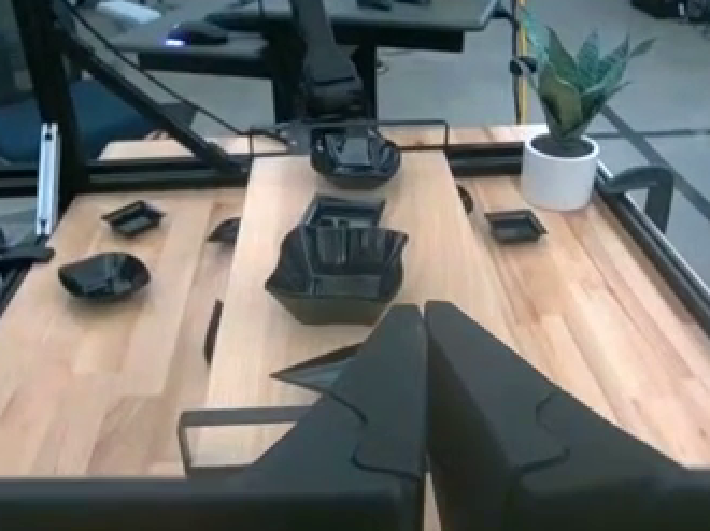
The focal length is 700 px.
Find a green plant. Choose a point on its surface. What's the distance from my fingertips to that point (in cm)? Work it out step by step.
Where the fingertips would meet: pixel (426, 333), depth: about 10.9 cm
Green plant: pixel (575, 82), depth: about 82.4 cm
Ahead = object depth - fingertip depth = 82.4 - 10.9 = 71.5 cm
Right of the fingertips: about 24.6 cm
Down from the fingertips: about -17.4 cm
Straight-line distance = sqrt(ahead^2 + right^2 + down^2) = sqrt(71.5^2 + 24.6^2 + (-17.4)^2) = 77.6 cm
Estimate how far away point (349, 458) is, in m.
0.060
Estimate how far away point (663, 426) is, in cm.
58.3
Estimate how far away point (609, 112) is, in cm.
346.5
